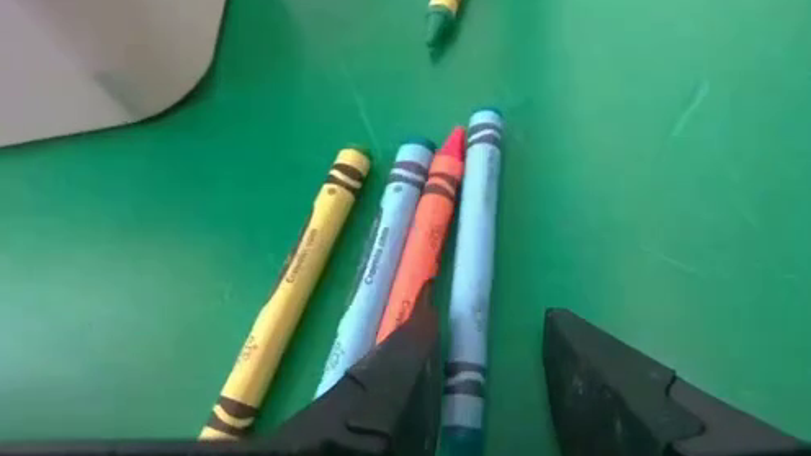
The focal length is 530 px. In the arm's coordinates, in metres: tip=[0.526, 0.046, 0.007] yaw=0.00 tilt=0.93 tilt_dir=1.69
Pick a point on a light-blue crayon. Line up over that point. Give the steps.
Light-blue crayon: pixel (473, 268)
Where the gripper would land: (494, 331)
Gap right in the image ~ -0.003 m
Gap up in the image ~ 0.012 m
Image right, in the arm's axes = (cos(yaw), sin(yaw)) = (cos(0.00), sin(0.00)) = (1.000, 0.000)
Image up, in the arm's axes = (-sin(yaw), cos(yaw)) = (0.000, 1.000)
Move = gap right * image right + gap up * image up = -0.003 * (1.000, 0.000) + 0.012 * (0.000, 1.000) = (-0.003, 0.012) m
Target = tip + move = (0.526, 0.046) + (-0.003, 0.012) = (0.523, 0.058) m
Distance to move = sqrt((-0.003)**2 + 0.012**2) = 0.012 m
Lined up before the move (within 0.02 m)? 0.012 < 0.02, so yes
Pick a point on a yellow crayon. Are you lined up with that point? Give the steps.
Yellow crayon: pixel (298, 273)
Where the gripper would land: (494, 331)
Gap right in the image ~ -0.043 m
Gap up in the image ~ 0.015 m
Image right, in the arm's axes = (cos(yaw), sin(yaw)) = (cos(0.00), sin(0.00)) = (1.000, 0.000)
Image up, in the arm's axes = (-sin(yaw), cos(yaw)) = (0.000, 1.000)
Move = gap right * image right + gap up * image up = -0.043 * (1.000, 0.000) + 0.015 * (0.000, 1.000) = (-0.043, 0.015) m
Target = tip + move = (0.526, 0.046) + (-0.043, 0.015) = (0.483, 0.061) m
Distance to move = sqrt((-0.043)**2 + 0.015**2) = 0.046 m
Lined up (within 0.02 m)? 0.046 >= 0.02, so no
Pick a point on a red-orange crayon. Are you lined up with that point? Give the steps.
Red-orange crayon: pixel (422, 242)
Where the gripper would land: (494, 331)
Gap right in the image ~ -0.014 m
Gap up in the image ~ 0.020 m
Image right, in the arm's axes = (cos(yaw), sin(yaw)) = (cos(0.00), sin(0.00)) = (1.000, 0.000)
Image up, in the arm's axes = (-sin(yaw), cos(yaw)) = (0.000, 1.000)
Move = gap right * image right + gap up * image up = -0.014 * (1.000, 0.000) + 0.020 * (0.000, 1.000) = (-0.014, 0.020) m
Target = tip + move = (0.526, 0.046) + (-0.014, 0.020) = (0.512, 0.066) m
Distance to move = sqrt((-0.014)**2 + 0.020**2) = 0.024 m
Lined up (within 0.02 m)? 0.024 >= 0.02, so no
